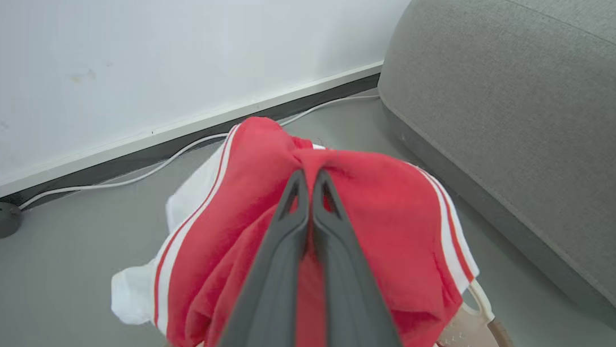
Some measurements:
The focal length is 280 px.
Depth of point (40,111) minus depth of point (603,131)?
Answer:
approx. 8.8 cm
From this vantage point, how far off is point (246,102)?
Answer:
approx. 51.9 cm
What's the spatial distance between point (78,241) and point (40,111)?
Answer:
approx. 18.9 cm
